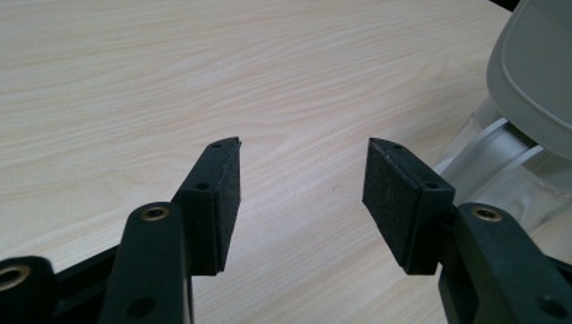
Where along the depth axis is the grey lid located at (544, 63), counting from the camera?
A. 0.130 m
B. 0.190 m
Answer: A
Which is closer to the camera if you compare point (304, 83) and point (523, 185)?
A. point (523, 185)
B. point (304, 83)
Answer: A
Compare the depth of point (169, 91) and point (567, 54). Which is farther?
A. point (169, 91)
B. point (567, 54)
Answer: A
